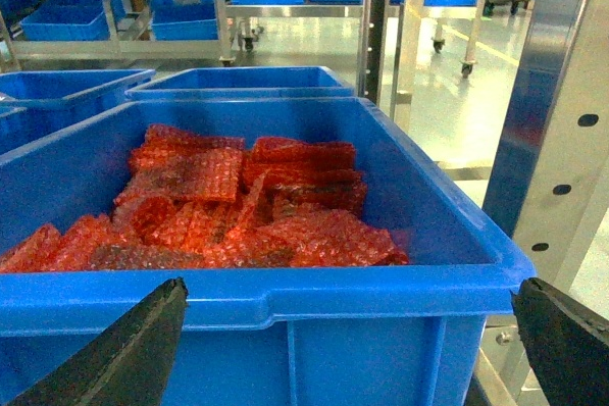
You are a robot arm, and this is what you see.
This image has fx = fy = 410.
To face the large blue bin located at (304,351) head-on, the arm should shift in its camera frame down.
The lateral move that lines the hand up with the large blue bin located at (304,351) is 1.2 cm left.
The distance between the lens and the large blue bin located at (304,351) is 18.7 cm.
